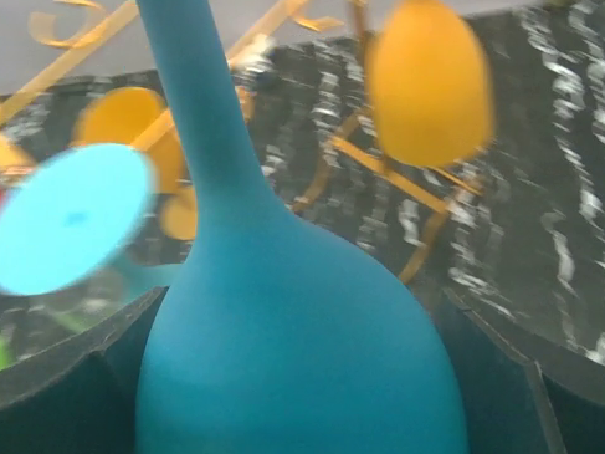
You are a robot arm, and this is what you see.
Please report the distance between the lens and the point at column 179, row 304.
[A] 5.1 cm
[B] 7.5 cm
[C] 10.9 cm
C
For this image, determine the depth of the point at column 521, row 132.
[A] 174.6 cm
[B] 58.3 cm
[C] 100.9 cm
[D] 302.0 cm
B
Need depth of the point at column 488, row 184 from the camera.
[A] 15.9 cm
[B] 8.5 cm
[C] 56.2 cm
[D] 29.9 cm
C
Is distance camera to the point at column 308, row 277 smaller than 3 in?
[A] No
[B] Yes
A
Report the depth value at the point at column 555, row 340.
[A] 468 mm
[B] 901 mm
A
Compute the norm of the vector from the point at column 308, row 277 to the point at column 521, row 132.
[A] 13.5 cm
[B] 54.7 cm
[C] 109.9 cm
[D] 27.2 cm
B
